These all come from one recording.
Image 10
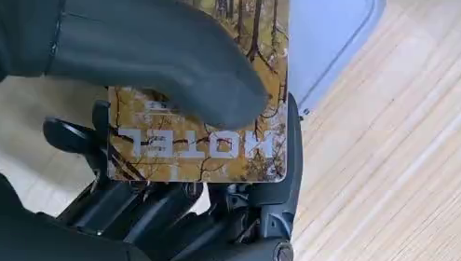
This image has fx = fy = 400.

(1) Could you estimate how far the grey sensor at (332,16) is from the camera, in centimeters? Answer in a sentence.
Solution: From where the picture was taken, the grey sensor at (332,16) is about 17.0 cm away.
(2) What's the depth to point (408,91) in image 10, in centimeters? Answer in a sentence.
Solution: Relative to the camera, point (408,91) in image 10 sits at a depth of 19.1 cm.
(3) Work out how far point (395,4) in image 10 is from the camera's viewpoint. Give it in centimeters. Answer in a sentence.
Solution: From where the picture was taken, point (395,4) in image 10 is about 17.8 cm away.
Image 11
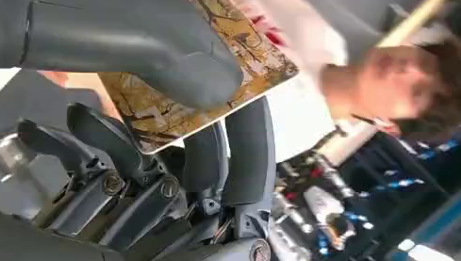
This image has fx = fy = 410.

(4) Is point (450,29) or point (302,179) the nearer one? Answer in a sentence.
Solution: In this photo, of point (450,29) and point (302,179), the one closer to the camera is point (450,29).
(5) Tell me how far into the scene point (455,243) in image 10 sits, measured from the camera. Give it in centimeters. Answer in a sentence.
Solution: Point (455,243) in image 10 has a depth from the camera of 22.9 cm.
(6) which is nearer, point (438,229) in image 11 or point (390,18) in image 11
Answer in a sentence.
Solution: Of point (438,229) in image 11 and point (390,18) in image 11, the shallower in depth is point (390,18) in image 11.
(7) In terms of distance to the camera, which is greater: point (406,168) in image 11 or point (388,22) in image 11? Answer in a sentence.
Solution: Out of point (406,168) in image 11 and point (388,22) in image 11, the one further from the camera is point (406,168) in image 11.
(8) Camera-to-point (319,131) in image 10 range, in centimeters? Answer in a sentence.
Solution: Point (319,131) in image 10 lies at roughly 19.0 cm from the camera.
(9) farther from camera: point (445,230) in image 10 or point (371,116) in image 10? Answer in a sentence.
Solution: Of point (445,230) in image 10 and point (371,116) in image 10, the more remote from the camera is point (445,230) in image 10.
